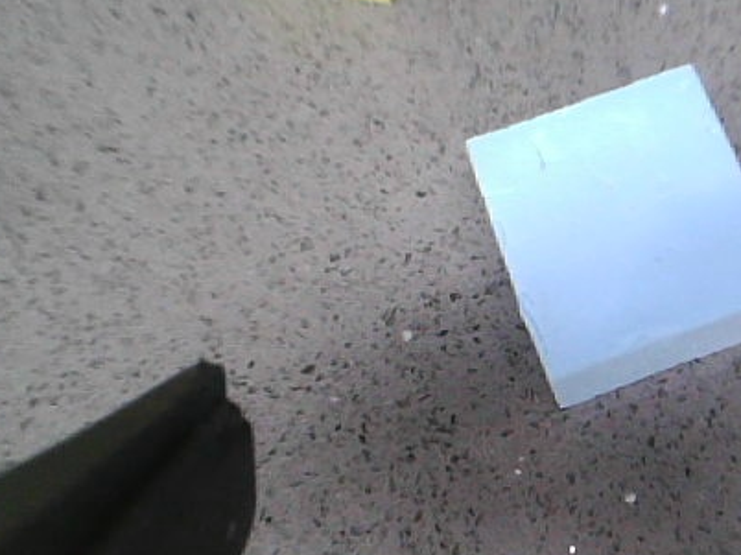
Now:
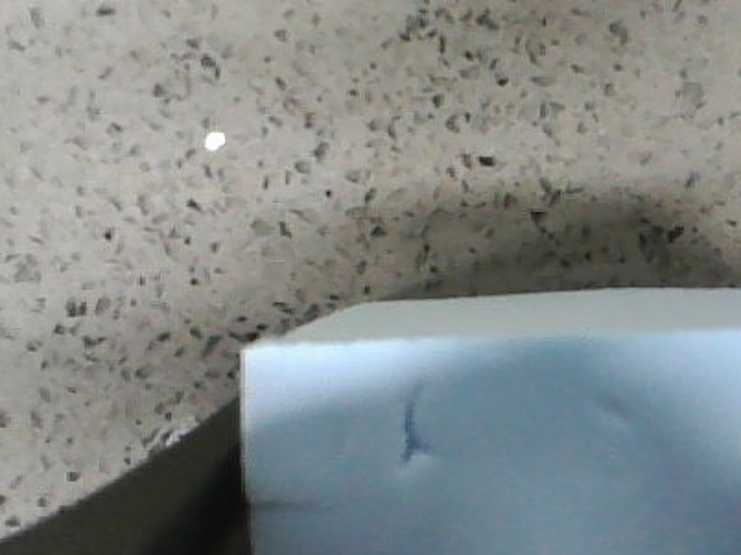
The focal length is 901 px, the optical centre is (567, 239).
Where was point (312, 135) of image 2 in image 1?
[434, 142]
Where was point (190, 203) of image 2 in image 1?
[381, 190]
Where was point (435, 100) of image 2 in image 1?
[492, 109]
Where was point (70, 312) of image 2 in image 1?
[331, 259]
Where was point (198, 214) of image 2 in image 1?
[385, 195]
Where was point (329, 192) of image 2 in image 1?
[449, 167]
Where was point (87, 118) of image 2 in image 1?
[322, 164]
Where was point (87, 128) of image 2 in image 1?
[323, 168]
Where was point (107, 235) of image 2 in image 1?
[342, 216]
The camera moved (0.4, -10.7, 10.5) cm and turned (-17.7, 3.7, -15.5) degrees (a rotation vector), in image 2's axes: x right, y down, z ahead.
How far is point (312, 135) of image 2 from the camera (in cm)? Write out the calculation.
Match in image 1: (434, 142)
Lens distortion: small
Corrected for the turn = (434, 142) rotated by (17.7, -3.7, 15.5) degrees = (433, -204)
Disparity in y = -204 − 135 = -339 px
Pixels from centre = -204 − 239 = -443 px
Depth = (focal length × move down − pixels from centre × move ahead) / disparity = (901 × (-10.7) − (-443) × 10.5) / (-339) = (-9640.7 − (-4651.5)) / (-339) = -4989.2 / (-339) = 14.7 cm
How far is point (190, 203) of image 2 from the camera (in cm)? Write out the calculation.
Match in image 1: (381, 190)
Lens distortion: small
Corrected for the turn = (381, 190) rotated by (17.7, -3.7, 15.5) degrees = (365, -166)
Disparity in y = -166 − 203 = -369 px
Pixels from centre = -166 − 239 = -405 px
Depth = (focal length × move down − pixels from centre × move ahead) / disparity = (901 × (-10.7) − (-405) × 10.5) / (-369) = (-9640.7 − (-4252.5)) / (-369) = -5388.2 / (-369) = 14.6 cm
